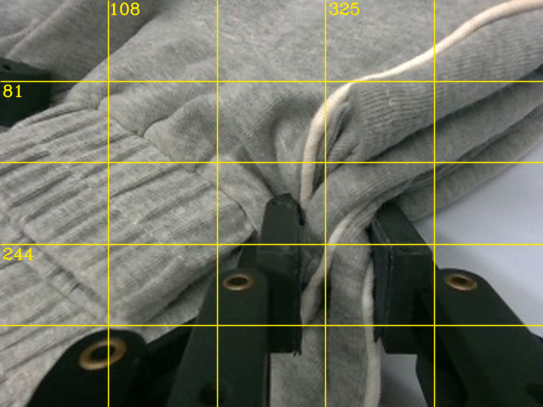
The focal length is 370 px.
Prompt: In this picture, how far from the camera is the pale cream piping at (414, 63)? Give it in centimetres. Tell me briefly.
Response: Close to 7.4 centimetres.

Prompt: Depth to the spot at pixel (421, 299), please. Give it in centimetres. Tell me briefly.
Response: Somewhere near 6.4 centimetres.

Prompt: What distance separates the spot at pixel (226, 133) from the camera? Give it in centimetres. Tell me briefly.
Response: 9.2 centimetres or so.

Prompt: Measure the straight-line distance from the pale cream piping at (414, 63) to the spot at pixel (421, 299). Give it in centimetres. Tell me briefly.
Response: Close to 4.7 centimetres.

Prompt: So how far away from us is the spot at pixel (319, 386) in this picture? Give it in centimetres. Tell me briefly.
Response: 7.6 centimetres or so.

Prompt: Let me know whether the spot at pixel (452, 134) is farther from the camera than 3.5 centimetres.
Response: Yes

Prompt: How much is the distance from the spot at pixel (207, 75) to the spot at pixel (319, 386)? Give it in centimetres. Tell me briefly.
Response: Looks like 8.2 centimetres.

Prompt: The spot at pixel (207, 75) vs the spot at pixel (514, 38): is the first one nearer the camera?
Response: No

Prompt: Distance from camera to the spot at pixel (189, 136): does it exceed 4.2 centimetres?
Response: Yes

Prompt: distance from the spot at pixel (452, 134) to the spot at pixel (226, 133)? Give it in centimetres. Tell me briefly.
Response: Somewhere around 5.2 centimetres.

